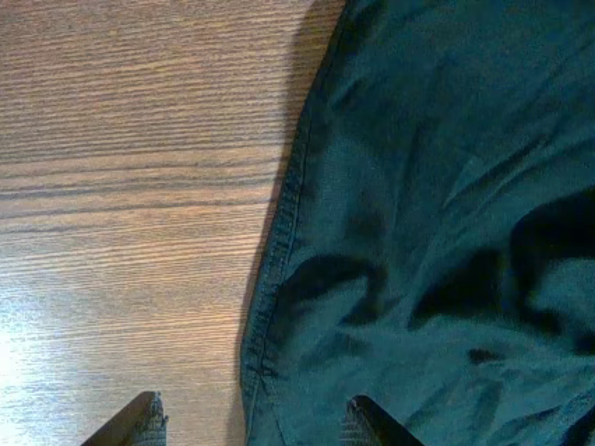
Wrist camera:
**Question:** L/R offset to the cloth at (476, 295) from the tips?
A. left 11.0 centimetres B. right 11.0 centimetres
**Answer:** B.

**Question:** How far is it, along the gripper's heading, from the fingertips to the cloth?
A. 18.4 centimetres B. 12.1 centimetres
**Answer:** B.

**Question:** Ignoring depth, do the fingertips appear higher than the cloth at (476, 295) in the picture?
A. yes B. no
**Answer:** B.

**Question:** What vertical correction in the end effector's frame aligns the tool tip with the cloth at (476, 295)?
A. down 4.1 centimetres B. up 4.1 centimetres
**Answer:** A.

